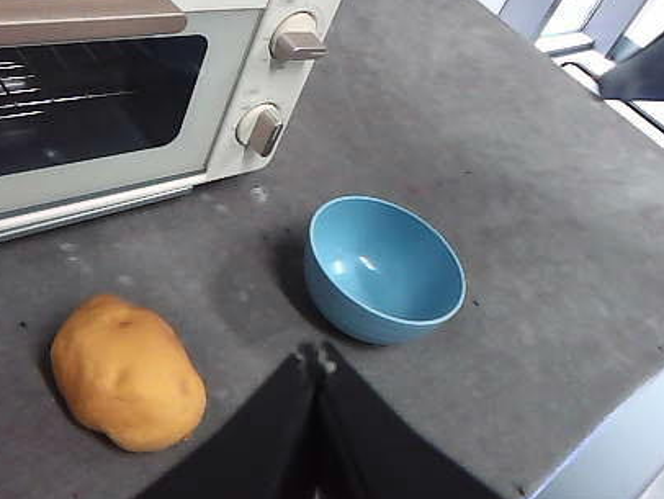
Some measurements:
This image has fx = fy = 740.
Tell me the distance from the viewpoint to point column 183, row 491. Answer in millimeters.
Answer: About 82 mm.
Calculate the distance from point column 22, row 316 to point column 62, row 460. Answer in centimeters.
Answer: Straight line: 9.5 cm.
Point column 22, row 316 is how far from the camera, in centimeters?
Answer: 44.0 cm or so.
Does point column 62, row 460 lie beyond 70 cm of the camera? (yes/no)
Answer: no
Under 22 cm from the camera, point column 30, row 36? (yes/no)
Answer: no
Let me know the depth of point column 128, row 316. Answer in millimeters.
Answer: That's 401 mm.
